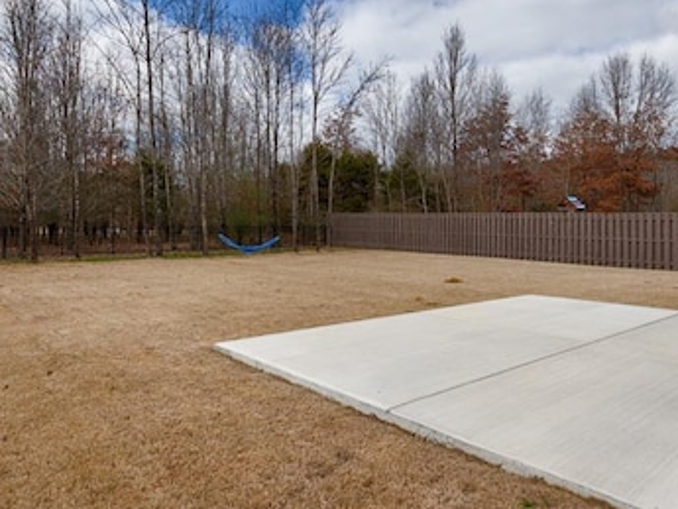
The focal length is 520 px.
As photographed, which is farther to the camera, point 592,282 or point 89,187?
point 89,187

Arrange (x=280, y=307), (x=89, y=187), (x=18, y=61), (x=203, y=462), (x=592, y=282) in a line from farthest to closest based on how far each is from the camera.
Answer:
(x=89, y=187), (x=18, y=61), (x=592, y=282), (x=280, y=307), (x=203, y=462)

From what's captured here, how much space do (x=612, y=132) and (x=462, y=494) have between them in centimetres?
2215

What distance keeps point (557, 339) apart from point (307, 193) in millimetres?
18461

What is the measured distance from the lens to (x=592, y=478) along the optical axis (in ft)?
6.98

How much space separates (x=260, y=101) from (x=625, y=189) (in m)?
14.8

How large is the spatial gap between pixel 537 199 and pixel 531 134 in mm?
2958

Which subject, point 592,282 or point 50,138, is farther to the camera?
point 50,138

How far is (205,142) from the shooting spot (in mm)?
17829

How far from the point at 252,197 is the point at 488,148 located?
10.5 meters

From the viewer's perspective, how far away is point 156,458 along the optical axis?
2530 mm

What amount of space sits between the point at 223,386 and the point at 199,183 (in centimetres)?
1579

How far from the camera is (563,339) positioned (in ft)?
14.6

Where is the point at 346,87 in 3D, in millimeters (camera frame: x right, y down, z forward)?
(367, -6799, 20615)

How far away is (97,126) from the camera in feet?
58.2

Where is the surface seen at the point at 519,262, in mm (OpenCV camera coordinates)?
(5315, 177, 15036)

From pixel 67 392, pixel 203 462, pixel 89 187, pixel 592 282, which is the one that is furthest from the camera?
pixel 89 187

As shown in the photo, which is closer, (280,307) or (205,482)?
(205,482)

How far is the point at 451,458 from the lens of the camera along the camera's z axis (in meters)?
2.41

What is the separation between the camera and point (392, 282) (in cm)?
976

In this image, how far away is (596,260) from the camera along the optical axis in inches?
563

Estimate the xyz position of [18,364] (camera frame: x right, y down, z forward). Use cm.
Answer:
(-238, 80, 424)

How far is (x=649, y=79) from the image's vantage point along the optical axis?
21.0 metres
